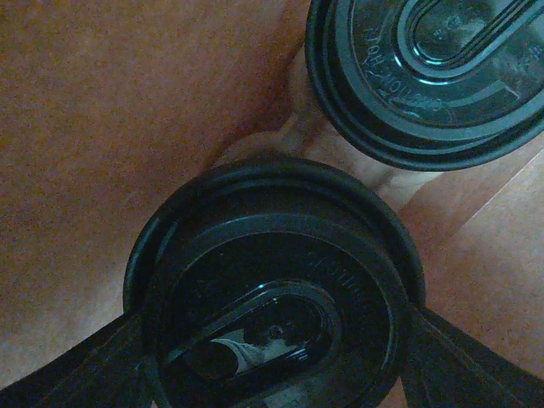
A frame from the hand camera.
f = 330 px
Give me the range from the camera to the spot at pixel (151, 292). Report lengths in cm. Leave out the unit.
8.0

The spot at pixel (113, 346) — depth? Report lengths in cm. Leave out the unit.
7.0

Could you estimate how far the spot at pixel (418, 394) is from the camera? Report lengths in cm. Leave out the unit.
8.1

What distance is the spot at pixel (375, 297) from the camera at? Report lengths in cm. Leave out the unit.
8.4

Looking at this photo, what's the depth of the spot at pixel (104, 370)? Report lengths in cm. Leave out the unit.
6.6

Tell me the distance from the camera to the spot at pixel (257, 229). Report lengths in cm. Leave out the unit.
7.5

